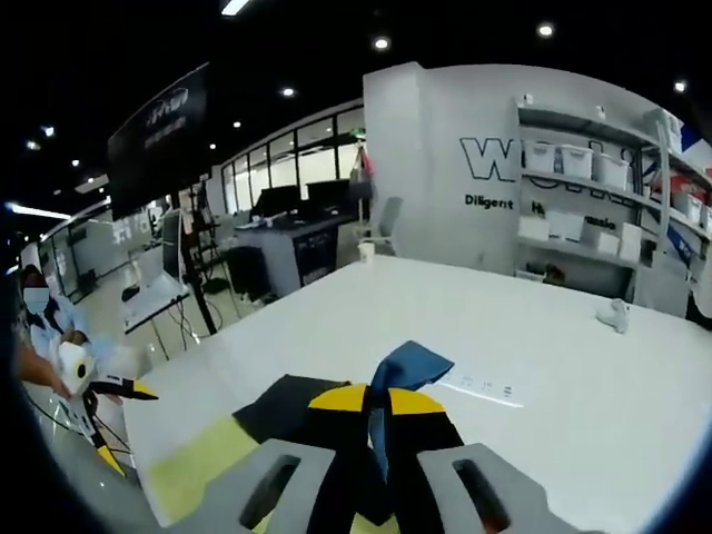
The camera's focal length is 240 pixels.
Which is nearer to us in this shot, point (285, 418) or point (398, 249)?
Point (285, 418).
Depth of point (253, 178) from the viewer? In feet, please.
16.0 ft.
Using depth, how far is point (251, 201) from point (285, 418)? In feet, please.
19.4 ft.
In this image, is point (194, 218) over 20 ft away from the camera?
Nope.
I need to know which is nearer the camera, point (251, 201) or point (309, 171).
Point (309, 171).
